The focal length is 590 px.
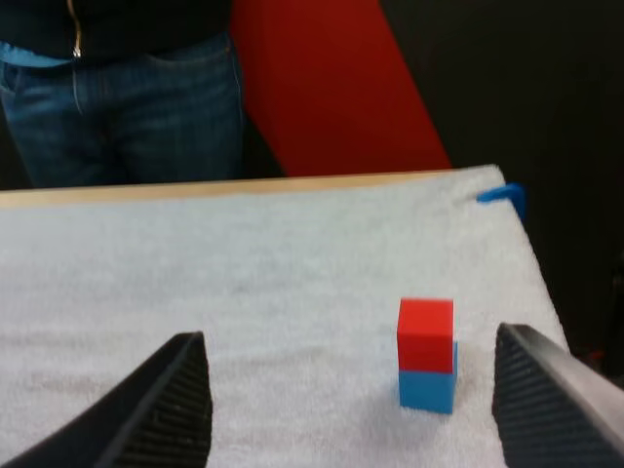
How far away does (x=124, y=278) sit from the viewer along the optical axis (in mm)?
633

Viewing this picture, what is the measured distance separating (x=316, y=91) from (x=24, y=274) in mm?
549

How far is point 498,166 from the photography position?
107.0cm

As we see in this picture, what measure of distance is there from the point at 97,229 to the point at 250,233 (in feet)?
0.632

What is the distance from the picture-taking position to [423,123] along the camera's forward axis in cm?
102.8

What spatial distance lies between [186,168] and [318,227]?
0.275 meters

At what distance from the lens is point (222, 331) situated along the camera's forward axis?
549 mm

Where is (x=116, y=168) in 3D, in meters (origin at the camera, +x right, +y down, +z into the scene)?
(-0.301, -0.111, 0.888)

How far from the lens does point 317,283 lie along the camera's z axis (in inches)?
23.46

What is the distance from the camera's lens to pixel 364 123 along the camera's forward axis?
103.0cm

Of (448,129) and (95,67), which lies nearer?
(95,67)

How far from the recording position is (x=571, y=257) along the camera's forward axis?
1.172 meters

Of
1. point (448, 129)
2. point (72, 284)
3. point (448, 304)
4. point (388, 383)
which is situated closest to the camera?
point (448, 304)

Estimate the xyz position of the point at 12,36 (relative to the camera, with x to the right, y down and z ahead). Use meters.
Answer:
(-0.396, -0.267, 0.771)

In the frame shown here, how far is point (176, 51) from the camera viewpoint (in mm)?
786

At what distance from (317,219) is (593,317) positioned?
82.3 centimetres

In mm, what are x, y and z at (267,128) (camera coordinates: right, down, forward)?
(-89, -200, 1033)

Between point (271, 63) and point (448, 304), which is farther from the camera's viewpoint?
point (271, 63)

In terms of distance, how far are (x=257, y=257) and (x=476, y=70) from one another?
0.553 meters

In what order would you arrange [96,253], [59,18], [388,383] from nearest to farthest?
[388,383] < [96,253] < [59,18]

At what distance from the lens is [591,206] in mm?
1107

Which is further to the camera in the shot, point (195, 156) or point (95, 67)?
point (195, 156)

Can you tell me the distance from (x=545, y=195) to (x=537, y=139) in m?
0.114
